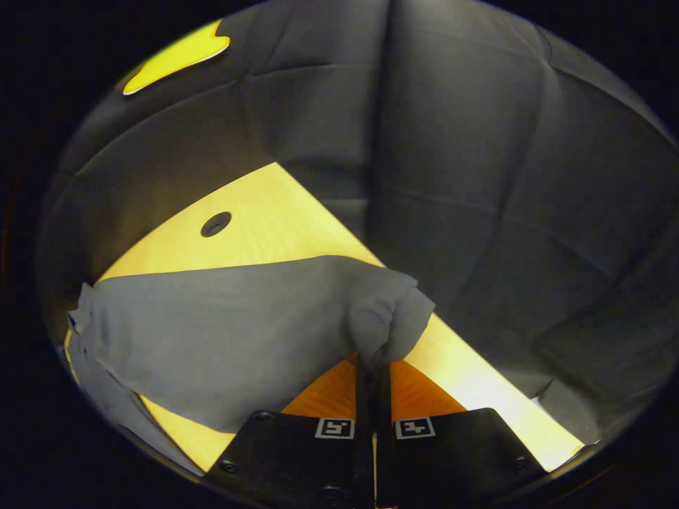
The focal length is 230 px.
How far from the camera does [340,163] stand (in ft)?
1.60

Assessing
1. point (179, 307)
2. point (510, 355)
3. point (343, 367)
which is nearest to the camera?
point (343, 367)

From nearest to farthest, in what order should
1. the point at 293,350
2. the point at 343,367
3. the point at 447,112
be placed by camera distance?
the point at 343,367, the point at 293,350, the point at 447,112

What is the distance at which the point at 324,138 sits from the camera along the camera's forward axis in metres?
0.43

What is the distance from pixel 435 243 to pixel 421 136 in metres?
0.27

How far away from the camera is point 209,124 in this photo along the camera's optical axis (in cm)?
28.2

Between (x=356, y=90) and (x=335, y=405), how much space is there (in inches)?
21.17

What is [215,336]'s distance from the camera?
0.576 feet

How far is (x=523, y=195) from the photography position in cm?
29.1

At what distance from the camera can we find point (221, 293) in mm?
209

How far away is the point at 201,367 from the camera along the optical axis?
0.15 meters

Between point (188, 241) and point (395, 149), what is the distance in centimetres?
42.9

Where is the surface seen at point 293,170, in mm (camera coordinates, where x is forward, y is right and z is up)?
(467, -107, 210)

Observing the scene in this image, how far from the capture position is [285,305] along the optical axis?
0.620ft

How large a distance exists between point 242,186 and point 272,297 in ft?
0.97

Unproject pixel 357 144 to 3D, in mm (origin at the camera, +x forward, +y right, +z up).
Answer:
(459, 33, 283)

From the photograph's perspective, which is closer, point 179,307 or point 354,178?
point 179,307

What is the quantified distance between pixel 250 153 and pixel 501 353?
78.0 cm

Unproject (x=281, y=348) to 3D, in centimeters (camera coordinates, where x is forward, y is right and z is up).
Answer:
(16.2, -4.8, -8.3)

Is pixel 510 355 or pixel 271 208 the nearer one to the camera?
pixel 271 208

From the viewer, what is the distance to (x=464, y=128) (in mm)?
293

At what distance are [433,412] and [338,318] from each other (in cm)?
11.4

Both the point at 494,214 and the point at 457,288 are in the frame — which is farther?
the point at 457,288
